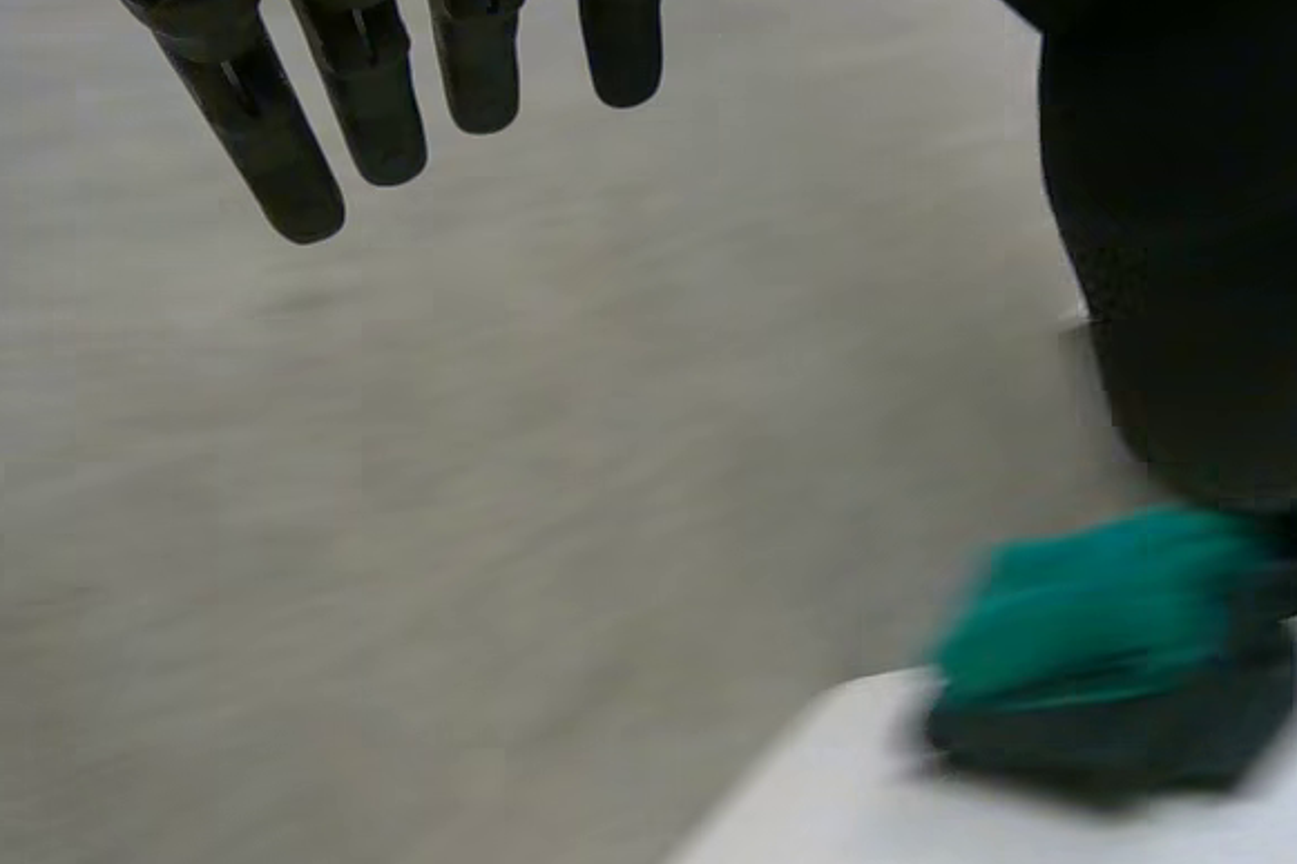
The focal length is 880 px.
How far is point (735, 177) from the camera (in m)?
1.131
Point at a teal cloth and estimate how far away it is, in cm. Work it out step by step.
Pixel: (1106, 615)
Opposite edges: (938, 648), (1237, 582)
Size in pixels = √((1237 - 938)² + (648 - 582)²) = 306 px
Actual size ≈ 19.6 cm
Distance = focal length · actual size / size in pixels = 880 · 19.6 / 306 = 56.4 cm
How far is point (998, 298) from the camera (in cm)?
148.9
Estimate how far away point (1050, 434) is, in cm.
146.0
